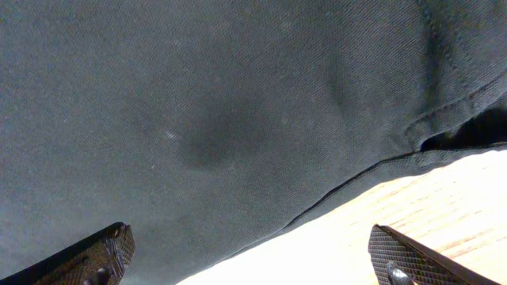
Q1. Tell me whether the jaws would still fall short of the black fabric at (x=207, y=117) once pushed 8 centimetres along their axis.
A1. Nope

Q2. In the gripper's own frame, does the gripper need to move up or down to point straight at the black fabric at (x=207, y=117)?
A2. Up

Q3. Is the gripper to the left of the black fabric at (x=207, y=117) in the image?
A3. Nope

